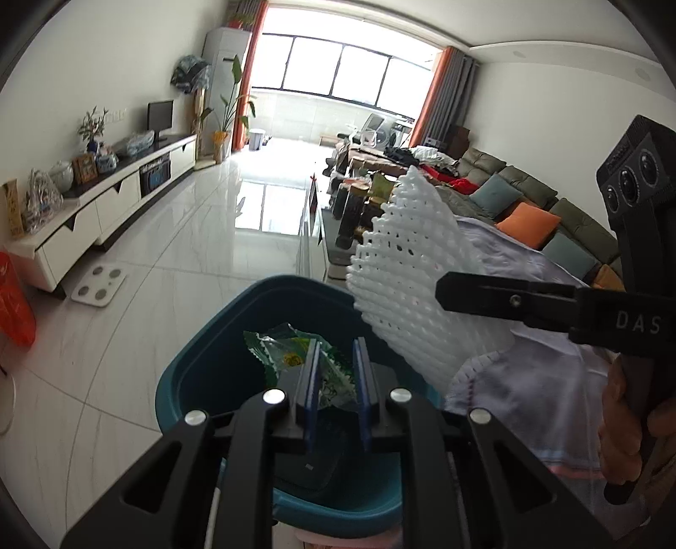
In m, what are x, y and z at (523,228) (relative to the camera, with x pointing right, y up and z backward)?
(1.345, 0.382, -1.534)

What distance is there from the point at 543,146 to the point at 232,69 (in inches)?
132.72

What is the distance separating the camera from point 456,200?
1.879 metres

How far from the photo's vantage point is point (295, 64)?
3.341 meters

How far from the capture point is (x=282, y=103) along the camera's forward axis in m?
3.698

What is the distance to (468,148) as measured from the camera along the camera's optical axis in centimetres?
260.0

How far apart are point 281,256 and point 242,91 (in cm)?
259.4

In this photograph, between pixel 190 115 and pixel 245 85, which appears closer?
pixel 190 115

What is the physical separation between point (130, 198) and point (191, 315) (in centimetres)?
103.2

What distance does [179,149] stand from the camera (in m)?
1.735

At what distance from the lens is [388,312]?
159 millimetres

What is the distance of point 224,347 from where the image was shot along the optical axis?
19.1cm

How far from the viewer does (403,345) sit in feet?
0.509

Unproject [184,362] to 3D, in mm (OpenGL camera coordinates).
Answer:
(-112, -59, -157)

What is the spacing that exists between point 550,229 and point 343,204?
151.1 cm

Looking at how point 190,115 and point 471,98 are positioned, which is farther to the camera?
point 471,98

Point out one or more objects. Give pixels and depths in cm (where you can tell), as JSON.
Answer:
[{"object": "green wrapper", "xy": [292, 354]}, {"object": "teal bin", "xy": [203, 359], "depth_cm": 16.8}]

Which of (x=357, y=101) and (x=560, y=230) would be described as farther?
(x=357, y=101)
